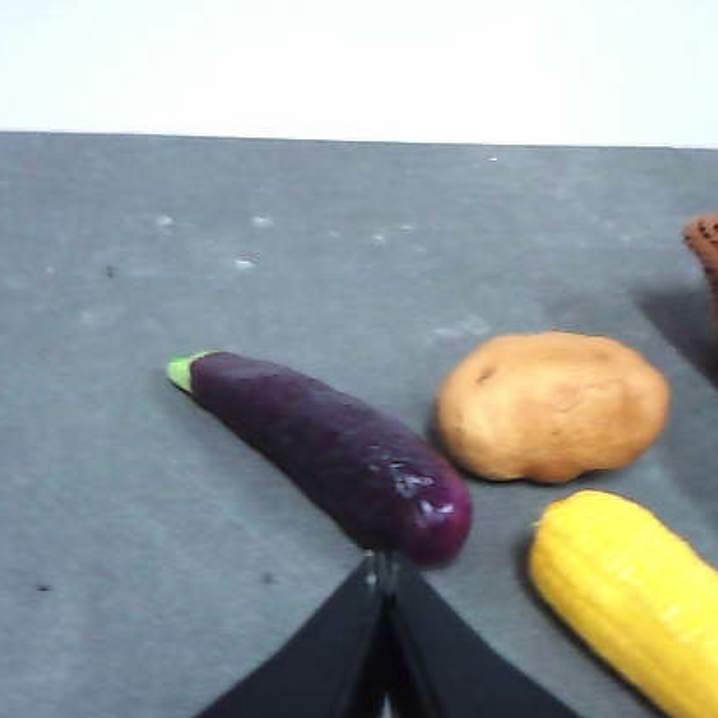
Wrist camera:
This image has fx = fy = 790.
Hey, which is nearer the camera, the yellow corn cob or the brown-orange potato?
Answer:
the yellow corn cob
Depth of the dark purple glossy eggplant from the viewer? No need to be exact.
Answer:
29 centimeters
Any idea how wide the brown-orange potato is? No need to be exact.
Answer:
6 centimeters
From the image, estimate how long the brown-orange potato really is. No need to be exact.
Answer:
10 centimeters
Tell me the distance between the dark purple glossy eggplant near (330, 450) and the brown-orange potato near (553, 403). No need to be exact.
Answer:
9 centimeters
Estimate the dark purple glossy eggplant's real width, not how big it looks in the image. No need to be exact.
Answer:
4 centimeters
